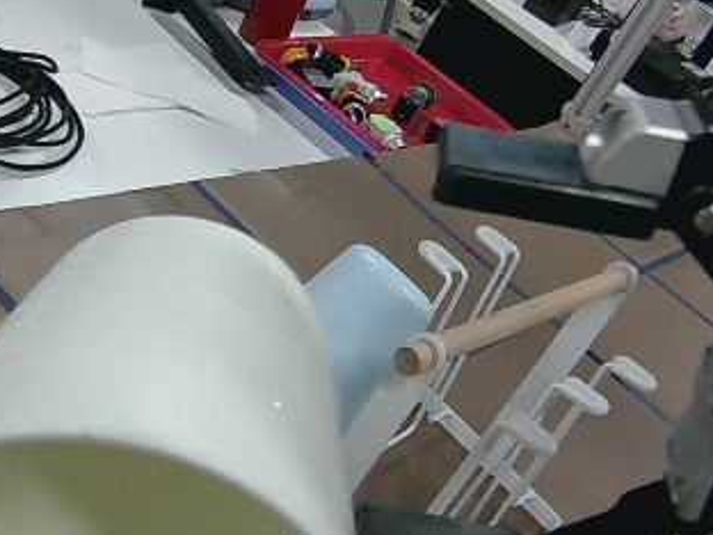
**Question:** How far is pixel (705, 316) from me, looking through this camera (cm)? Round it. Return JSON.
**Answer:** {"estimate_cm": 113}

**Question:** If you measured from the camera, would pixel (545, 318) or pixel (570, 106) be closer? Return JSON.
**Answer:** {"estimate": "pixel (545, 318)"}

**Question:** Distance, pixel (693, 296) to pixel (570, 106) (cm)? Round it. Return JSON.
**Answer:** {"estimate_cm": 33}

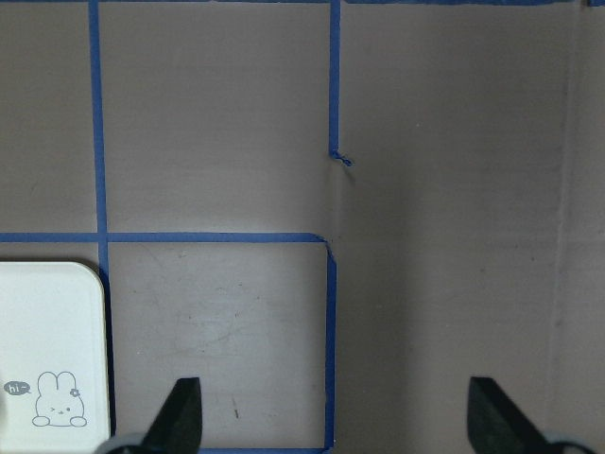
**Question:** How far is pixel (117, 256) from me, looking through this camera (cm)? Round it. Return JSON.
**Answer:** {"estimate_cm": 46}

**Question:** Distance, pixel (165, 59) to pixel (122, 202) (cm)? Round it. Return JSON.
**Answer:** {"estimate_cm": 15}

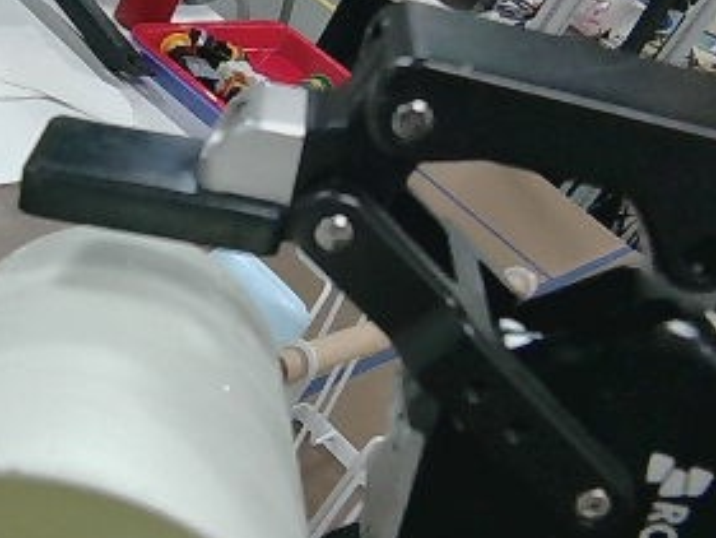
**Question:** How far is pixel (602, 363) from me, looking through this camera (cm)? Round it. Return JSON.
**Answer:** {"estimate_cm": 18}

**Question:** Distance, pixel (416, 460) to pixel (465, 75) (cm)? Round it. Return JSON.
**Answer:** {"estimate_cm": 6}

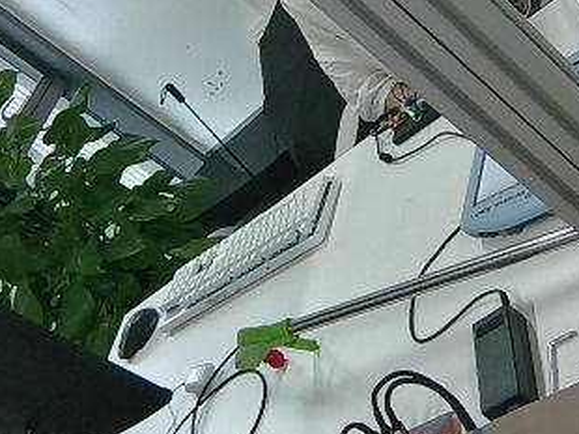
**Question:** How far is pixel (206, 277) from me, looking through this camera (cm)? Round it. Return JSON.
**Answer:** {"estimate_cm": 150}

**Question:** Distance, pixel (206, 277) to pixel (376, 188) (cm)? Round it. Return JSON.
**Answer:** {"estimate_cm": 39}

